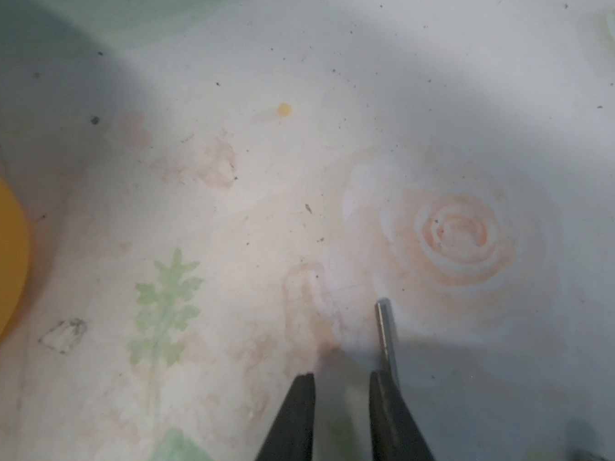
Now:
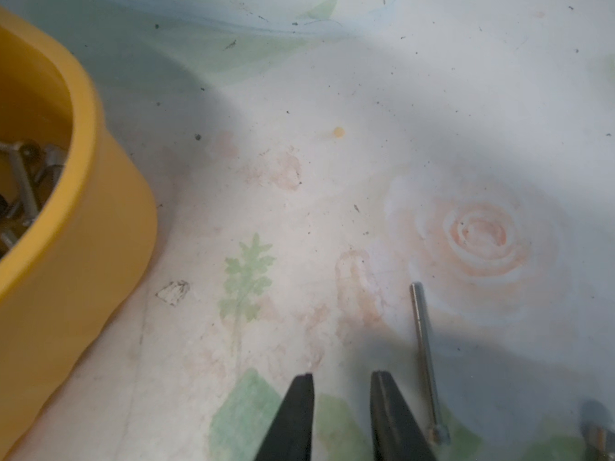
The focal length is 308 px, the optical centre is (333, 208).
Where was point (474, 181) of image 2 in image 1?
[450, 168]
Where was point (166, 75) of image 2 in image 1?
[48, 35]
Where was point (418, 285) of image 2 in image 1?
[385, 302]
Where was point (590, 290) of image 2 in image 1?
[579, 293]
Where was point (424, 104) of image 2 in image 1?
[391, 72]
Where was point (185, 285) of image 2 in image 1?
[81, 324]
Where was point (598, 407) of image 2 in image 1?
[586, 429]
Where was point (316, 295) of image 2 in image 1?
[258, 324]
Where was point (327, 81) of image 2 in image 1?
[269, 42]
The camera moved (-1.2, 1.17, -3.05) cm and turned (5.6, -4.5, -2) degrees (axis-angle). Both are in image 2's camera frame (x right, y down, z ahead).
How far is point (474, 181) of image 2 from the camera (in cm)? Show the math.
In image 1: (450, 168)
Lens distortion: small
With the camera's turn undone = (450, 168) rotated by (-5.6, 4.5, 2) degrees = (478, 202)
Disparity in y = 202 - 181 = 21 px
Pixels from centre = 202 - 208 = -6 px
Depth = (focal length × move down - pixels from centre × move ahead) / disparity = (308 × 1.17 - (-6) × (-3.05)) / 21 = (360.36 - 18.3) / 21 = 342.06 / 21 = 16.3 cm
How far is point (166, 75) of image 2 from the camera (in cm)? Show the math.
In image 1: (48, 35)
Lens distortion: small, but non-square pixels can throw off triangulation
Estimated depth ≈ 17.5 cm
